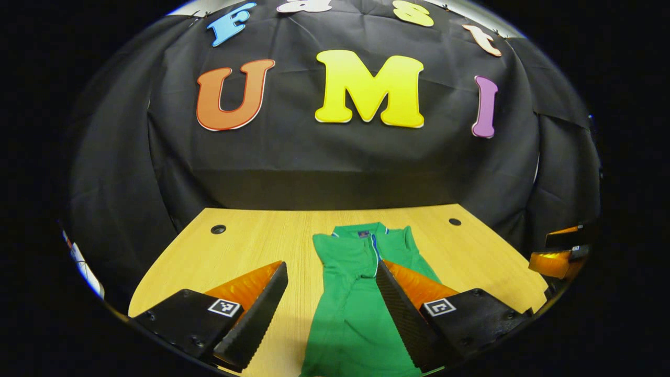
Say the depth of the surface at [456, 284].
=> 24.7 centimetres
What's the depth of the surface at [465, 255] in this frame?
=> 33.2 centimetres
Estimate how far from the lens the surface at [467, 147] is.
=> 47.1 centimetres
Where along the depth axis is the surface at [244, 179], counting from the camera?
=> 46.7 centimetres
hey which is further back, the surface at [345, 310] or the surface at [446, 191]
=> the surface at [446, 191]
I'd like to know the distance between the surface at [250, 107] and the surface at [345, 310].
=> 58.7 centimetres
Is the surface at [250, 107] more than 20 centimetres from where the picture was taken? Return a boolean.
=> true
